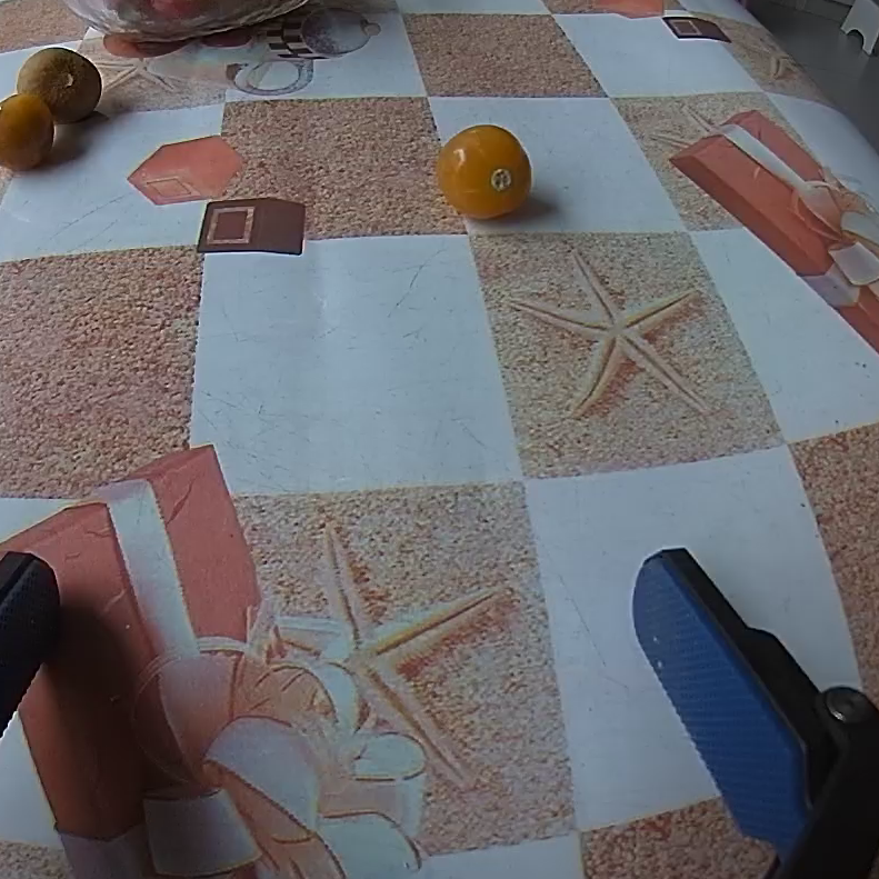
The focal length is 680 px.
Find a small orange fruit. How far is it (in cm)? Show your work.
Location: (486, 178)
Endpoints: (462, 130), (504, 214)
Apparent size = sqrt((504 - 462)^2 + (214 - 130)^2) = 94 px
True size ≈ 2.3 cm
Depth = focal length * true size / apparent size = 680 * 2.3 / 94 = 16.6 cm
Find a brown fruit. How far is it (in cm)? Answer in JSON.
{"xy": [17, 128], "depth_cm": 17.3}
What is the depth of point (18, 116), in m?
0.172
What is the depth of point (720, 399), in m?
0.133
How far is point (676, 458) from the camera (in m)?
0.126
